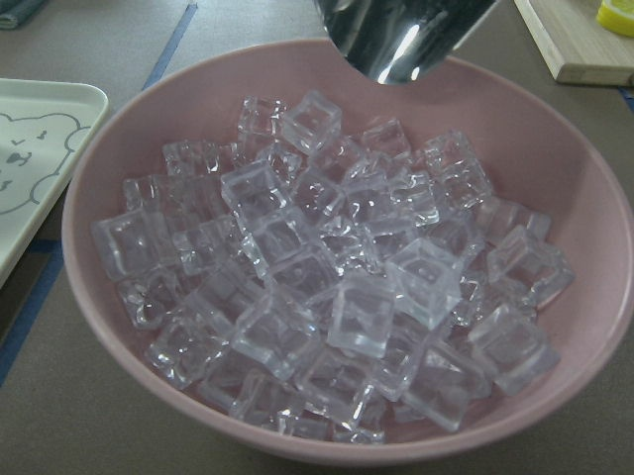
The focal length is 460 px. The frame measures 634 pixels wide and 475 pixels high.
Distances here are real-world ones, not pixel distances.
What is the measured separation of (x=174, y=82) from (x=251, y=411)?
0.147 m

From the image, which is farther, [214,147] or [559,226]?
[214,147]

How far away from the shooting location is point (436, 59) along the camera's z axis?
192 mm

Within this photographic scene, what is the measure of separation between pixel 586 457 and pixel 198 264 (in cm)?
18.4

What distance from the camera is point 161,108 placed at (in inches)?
8.17

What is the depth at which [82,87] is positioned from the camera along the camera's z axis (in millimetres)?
349

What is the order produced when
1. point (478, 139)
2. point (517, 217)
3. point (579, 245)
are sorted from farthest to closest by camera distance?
point (478, 139)
point (517, 217)
point (579, 245)

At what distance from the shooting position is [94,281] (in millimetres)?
146

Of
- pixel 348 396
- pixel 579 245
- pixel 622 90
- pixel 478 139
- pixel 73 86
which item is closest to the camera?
pixel 348 396

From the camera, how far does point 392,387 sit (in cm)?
15.8

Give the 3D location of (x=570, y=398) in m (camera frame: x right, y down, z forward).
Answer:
(0.065, 0.041, 0.118)

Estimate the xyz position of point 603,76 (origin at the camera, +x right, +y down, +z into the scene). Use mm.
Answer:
(244, -140, 391)

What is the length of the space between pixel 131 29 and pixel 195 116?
28.3cm

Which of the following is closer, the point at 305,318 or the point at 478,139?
the point at 305,318

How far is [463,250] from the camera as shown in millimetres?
205

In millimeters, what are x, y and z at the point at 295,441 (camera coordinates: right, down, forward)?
(-5, 48, 109)

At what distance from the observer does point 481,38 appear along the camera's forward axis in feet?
1.457

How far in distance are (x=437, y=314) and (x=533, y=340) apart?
0.034 meters

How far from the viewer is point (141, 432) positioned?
0.199m

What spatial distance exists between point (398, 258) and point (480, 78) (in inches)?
3.93

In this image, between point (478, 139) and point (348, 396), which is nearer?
point (348, 396)

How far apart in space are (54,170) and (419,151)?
0.235m

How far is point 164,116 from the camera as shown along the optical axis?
0.687ft
